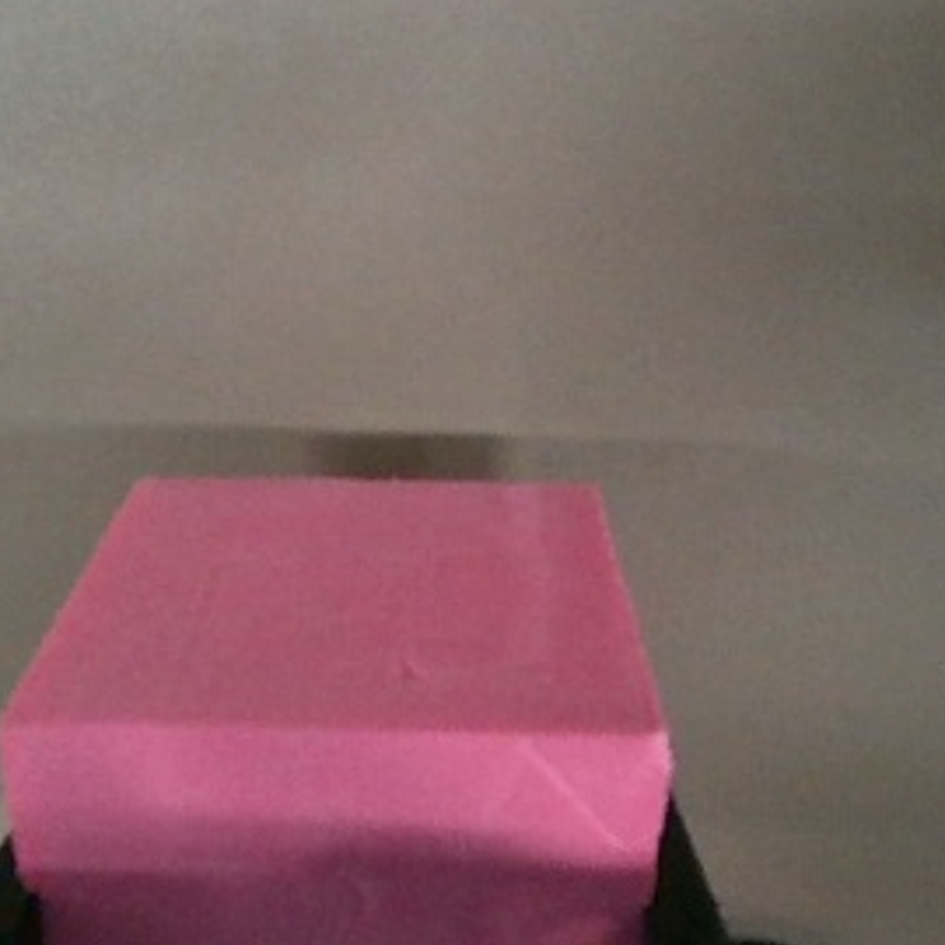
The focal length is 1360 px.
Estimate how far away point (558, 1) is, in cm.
17.9
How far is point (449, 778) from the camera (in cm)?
12.1
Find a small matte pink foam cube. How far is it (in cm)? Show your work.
Position in the image: (337, 740)
Edge pixels: (15, 836), (656, 836)
Size in pixels = 656 - 15 = 641 px
Physical size ≈ 5.9 cm
Distance from the camera = focal length × physical size / size in pixels = 1360 × 5.9 / 641 = 12.5 cm
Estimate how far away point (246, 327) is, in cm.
19.7
